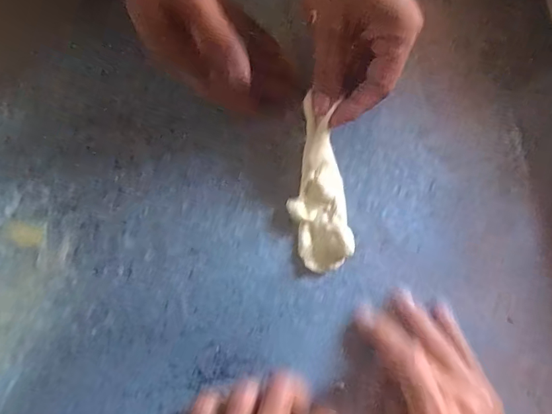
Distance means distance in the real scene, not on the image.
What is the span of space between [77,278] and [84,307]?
2.3cm

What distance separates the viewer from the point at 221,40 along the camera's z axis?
32.3cm

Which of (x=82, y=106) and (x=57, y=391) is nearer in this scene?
(x=57, y=391)

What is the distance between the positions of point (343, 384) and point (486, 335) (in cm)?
11.0

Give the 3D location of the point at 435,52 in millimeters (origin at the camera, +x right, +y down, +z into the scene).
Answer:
(138, -134, 390)

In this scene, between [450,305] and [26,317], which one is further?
[26,317]

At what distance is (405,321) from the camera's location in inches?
13.20

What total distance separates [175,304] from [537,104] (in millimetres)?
327

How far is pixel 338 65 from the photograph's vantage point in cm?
32.7

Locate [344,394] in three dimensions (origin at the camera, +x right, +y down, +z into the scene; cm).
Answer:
(5.0, 13.3, 34.3)

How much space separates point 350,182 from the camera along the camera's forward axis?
0.369 m

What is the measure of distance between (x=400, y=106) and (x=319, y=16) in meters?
0.106

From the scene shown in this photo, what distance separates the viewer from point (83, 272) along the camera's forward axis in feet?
1.242

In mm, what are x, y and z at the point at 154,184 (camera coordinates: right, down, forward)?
(-96, -18, 389)

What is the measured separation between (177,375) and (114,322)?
0.204 ft

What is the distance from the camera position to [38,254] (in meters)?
0.387

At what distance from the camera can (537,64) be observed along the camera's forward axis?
14.47 inches

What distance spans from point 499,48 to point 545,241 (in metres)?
0.166

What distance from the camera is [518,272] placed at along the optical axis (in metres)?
0.344

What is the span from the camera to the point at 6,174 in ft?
1.324

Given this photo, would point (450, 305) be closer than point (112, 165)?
Yes
